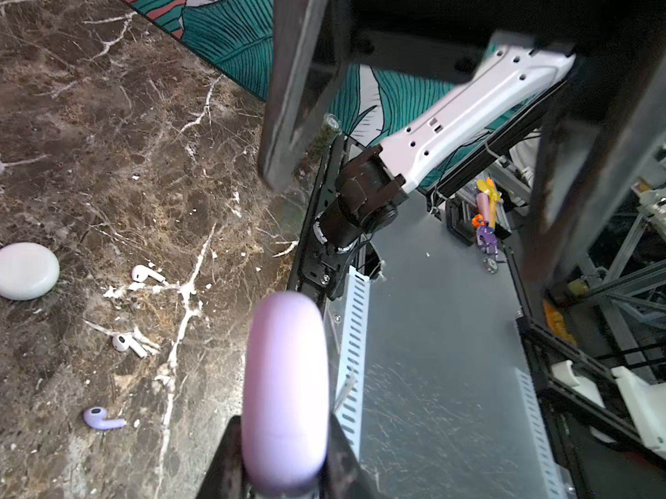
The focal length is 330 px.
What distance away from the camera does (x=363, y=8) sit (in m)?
0.13

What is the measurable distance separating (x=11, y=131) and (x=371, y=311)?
0.49 meters

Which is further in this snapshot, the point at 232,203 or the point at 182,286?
the point at 232,203

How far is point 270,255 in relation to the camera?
43.9 cm

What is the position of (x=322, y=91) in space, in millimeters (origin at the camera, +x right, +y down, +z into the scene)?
(-5, -57, 125)

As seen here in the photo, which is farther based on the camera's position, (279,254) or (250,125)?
(250,125)

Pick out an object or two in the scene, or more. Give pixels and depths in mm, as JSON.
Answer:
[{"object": "glossy white case", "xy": [24, 271], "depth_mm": 240}, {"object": "smooth lilac case", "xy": [285, 392], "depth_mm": 73}]

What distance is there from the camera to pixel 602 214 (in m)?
0.09

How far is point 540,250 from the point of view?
0.317 feet

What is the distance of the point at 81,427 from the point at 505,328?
2.369 ft

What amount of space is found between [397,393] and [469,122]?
1.065ft

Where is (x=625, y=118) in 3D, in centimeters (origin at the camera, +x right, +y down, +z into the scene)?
(6.4, -2.7, 8.3)

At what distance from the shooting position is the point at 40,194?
293 millimetres

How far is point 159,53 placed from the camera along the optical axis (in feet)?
1.67

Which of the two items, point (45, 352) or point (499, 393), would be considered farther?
point (499, 393)

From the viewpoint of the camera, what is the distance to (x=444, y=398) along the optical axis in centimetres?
50.4

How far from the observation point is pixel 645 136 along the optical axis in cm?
8.3

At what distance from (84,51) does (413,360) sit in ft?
2.08
